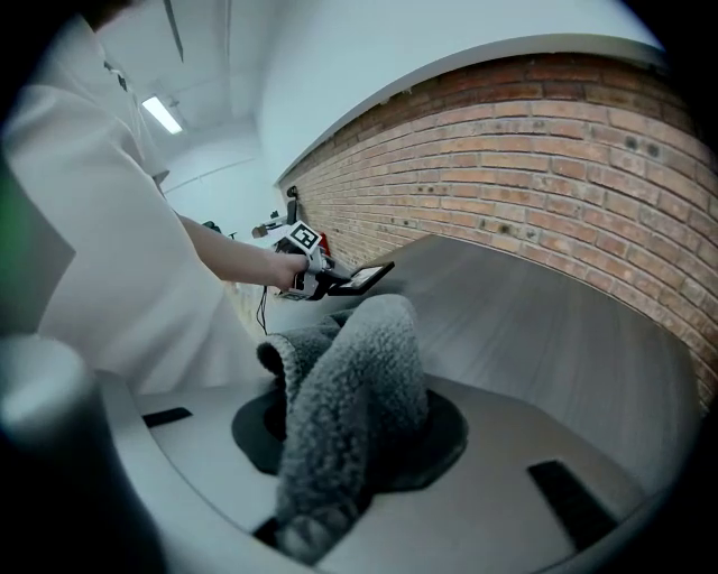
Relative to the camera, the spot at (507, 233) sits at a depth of 490 millimetres.
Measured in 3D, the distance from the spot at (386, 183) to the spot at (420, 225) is 329 millimetres.
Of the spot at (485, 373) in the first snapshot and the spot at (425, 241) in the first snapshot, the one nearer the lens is the spot at (485, 373) in the first snapshot.
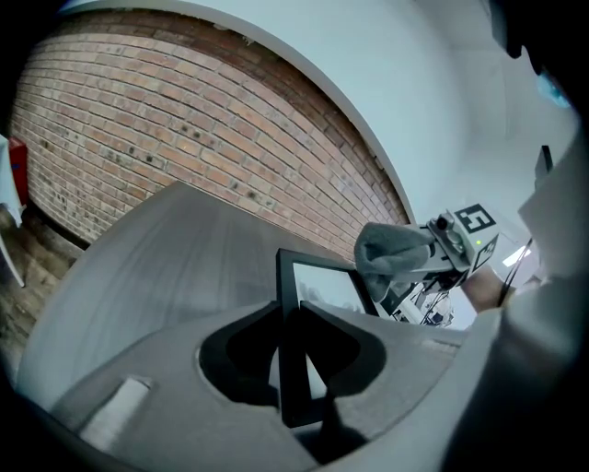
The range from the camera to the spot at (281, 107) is 481 millimetres.
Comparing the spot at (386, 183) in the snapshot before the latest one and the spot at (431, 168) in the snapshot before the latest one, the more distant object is the spot at (386, 183) in the snapshot before the latest one.
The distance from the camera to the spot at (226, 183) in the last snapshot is 590 millimetres.
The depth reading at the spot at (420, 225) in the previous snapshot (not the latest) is 840 millimetres.
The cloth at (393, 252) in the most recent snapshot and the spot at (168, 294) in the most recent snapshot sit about 356 millimetres from each other.
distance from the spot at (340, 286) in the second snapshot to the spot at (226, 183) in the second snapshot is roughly 642 millimetres
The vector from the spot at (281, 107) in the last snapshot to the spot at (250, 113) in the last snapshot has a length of 135 millimetres.
